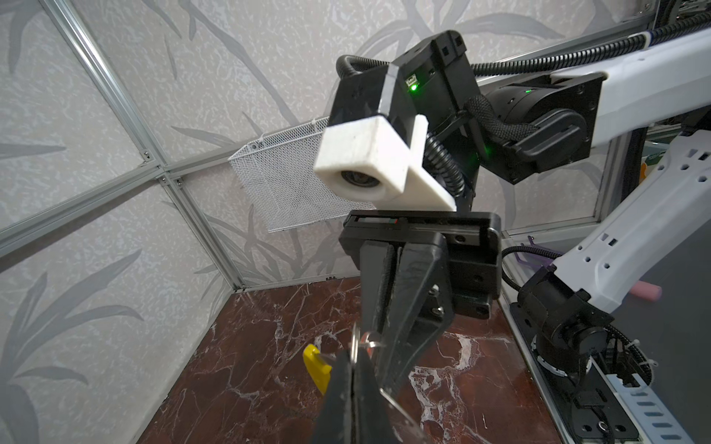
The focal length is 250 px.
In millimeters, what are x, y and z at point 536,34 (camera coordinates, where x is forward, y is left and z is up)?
(448, -328, 314)

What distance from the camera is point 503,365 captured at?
403 mm

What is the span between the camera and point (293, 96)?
0.541 metres

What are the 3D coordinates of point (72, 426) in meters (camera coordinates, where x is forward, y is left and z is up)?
(0.424, 0.481, -0.328)

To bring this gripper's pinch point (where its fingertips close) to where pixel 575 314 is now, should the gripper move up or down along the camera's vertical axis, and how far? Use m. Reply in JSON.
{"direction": "down", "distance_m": 0.053}

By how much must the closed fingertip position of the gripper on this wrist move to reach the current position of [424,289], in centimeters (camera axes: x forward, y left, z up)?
(3.7, -3.8, 1.7)

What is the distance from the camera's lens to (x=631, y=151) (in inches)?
19.06

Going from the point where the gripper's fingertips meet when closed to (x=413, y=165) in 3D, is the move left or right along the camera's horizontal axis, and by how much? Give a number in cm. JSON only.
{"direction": "right", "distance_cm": 2.8}

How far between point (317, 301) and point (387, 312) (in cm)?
53.6

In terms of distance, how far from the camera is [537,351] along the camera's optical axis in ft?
1.252

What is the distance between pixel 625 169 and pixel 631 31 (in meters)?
0.234

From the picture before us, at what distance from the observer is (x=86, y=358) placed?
456 mm

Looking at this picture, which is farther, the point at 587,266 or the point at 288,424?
the point at 288,424

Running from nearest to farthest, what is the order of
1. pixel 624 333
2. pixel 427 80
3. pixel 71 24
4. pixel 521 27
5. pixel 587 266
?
pixel 427 80
pixel 587 266
pixel 624 333
pixel 521 27
pixel 71 24

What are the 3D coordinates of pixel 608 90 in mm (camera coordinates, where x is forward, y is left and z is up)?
(179, -183, 88)

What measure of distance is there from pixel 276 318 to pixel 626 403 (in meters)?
0.627

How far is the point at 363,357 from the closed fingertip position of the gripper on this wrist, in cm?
1.2

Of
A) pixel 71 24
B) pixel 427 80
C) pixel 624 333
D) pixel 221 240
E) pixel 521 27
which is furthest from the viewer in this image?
pixel 221 240

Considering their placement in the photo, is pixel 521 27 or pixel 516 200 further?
pixel 516 200

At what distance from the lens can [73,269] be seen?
0.459 m

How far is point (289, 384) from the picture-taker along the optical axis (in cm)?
47.7

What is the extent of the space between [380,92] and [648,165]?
0.710 metres

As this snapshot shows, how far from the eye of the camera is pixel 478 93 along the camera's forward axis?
188 millimetres

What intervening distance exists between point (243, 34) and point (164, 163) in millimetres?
361

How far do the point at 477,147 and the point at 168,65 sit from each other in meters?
0.655

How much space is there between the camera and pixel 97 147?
524 millimetres
